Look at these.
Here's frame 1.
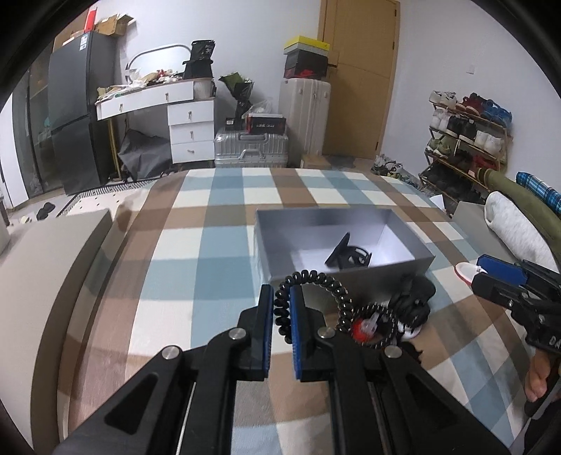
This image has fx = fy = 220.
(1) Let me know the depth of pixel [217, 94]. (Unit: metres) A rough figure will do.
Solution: Approx. 1.5 m
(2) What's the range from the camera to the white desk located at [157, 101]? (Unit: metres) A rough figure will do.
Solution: Approx. 1.1 m
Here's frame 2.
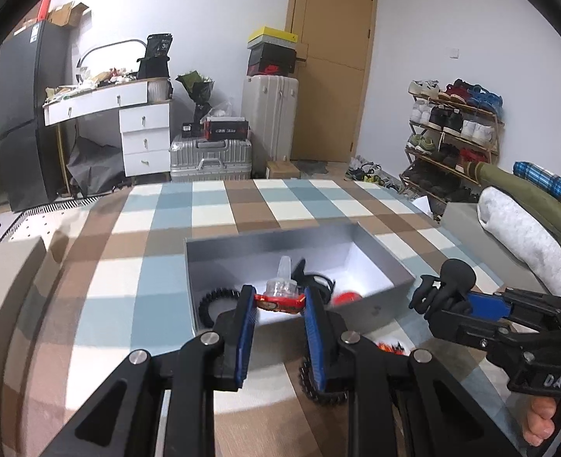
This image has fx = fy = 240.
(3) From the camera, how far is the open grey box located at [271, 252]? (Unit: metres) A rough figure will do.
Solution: Approx. 0.2 m
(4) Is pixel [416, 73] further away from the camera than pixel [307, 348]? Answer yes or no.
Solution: Yes
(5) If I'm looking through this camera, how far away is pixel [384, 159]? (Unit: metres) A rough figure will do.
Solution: Approx. 2.0 m
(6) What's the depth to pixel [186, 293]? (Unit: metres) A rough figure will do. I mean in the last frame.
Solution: Approx. 0.2 m
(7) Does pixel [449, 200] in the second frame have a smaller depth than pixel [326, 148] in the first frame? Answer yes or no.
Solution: Yes
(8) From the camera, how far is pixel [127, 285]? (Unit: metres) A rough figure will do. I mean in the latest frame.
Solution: Approx. 0.2 m
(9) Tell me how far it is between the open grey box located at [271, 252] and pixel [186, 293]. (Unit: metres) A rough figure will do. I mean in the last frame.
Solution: Approx. 0.1 m
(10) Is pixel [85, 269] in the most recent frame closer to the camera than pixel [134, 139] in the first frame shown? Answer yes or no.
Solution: Yes
